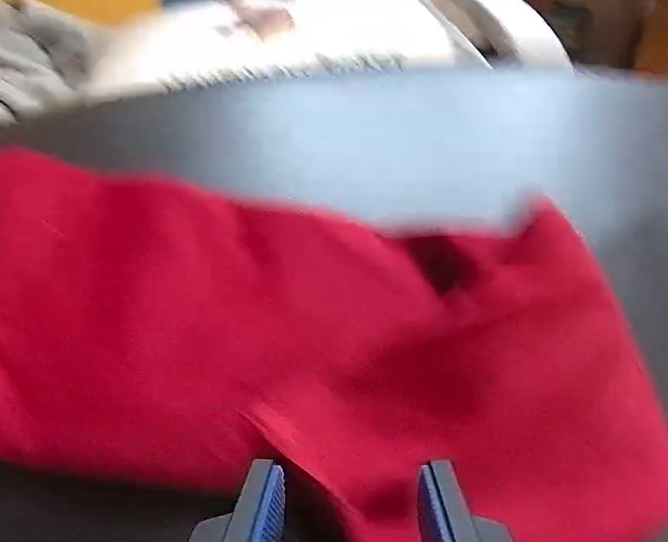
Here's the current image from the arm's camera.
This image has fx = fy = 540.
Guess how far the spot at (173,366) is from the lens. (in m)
0.187
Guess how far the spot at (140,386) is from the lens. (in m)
0.179
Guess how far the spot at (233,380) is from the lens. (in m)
0.183
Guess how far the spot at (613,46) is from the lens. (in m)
1.050
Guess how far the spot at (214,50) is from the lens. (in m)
0.562
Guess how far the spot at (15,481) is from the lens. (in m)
0.165
